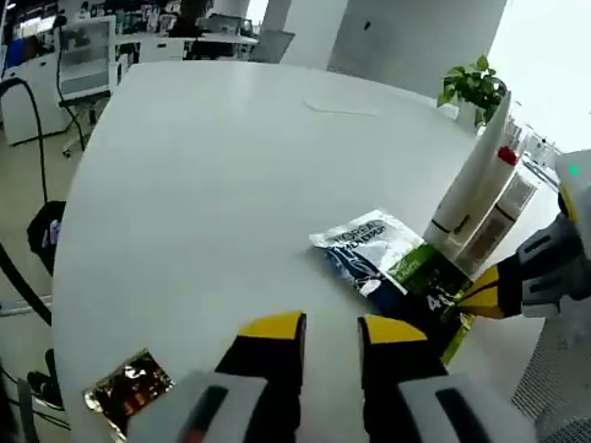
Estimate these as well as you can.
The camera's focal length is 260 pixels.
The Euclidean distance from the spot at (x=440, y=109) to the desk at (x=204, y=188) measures 137.6 centimeters.
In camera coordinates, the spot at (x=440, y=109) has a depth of 115.4 centimeters.
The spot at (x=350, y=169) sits 35.2 centimeters from the camera.
